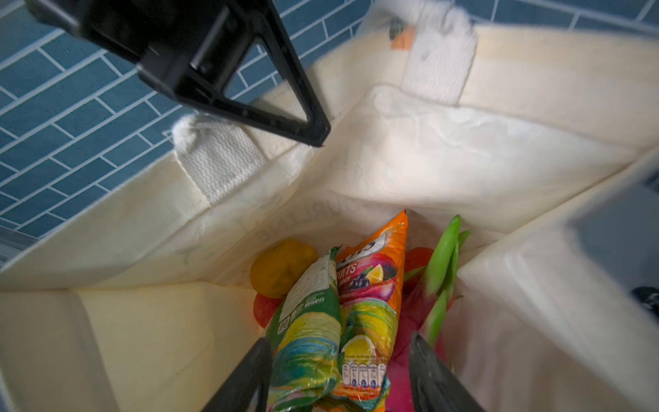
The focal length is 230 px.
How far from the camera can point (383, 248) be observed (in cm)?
20.3

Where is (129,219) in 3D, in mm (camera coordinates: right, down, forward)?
(-97, 2, 110)

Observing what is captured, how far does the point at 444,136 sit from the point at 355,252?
12.4cm

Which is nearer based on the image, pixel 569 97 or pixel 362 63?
pixel 569 97

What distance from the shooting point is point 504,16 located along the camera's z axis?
38.3cm

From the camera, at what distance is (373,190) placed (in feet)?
0.67

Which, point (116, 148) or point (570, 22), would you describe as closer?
point (570, 22)

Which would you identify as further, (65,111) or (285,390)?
(65,111)

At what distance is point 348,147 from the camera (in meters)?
0.18

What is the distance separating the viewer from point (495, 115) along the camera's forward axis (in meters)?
0.12

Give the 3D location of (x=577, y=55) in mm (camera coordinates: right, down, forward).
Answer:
(93, -57, 89)

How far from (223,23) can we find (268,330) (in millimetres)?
204

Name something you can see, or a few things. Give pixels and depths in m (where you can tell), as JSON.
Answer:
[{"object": "magenta dragon fruit", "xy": [410, 320]}, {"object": "orange snack packet", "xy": [374, 286], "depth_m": 0.183}, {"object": "green snack packet", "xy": [310, 320], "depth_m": 0.166}, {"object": "yellow round fruit", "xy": [282, 267], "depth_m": 0.256}]

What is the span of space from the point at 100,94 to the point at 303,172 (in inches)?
21.20

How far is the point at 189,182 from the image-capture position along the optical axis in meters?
0.12

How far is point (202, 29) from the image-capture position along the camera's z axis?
9.2cm

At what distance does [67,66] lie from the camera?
39.6cm

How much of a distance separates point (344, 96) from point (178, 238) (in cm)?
12.2
